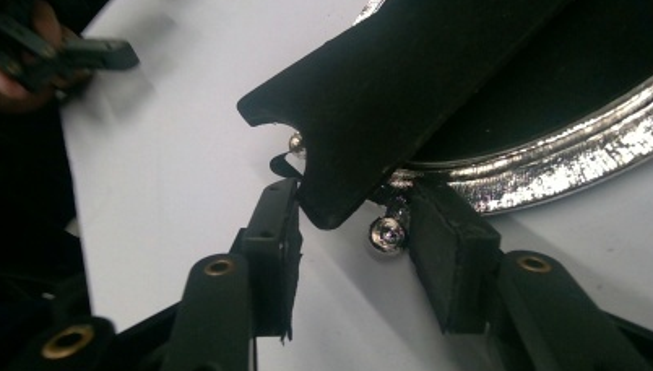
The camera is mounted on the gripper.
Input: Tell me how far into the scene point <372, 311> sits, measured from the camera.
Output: 11.1 cm
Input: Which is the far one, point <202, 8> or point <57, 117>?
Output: point <57, 117>
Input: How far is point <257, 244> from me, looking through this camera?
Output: 7.0 cm
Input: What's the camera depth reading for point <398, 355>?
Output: 10.2 cm
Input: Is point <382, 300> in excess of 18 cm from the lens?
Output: no
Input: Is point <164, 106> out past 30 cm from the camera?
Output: no
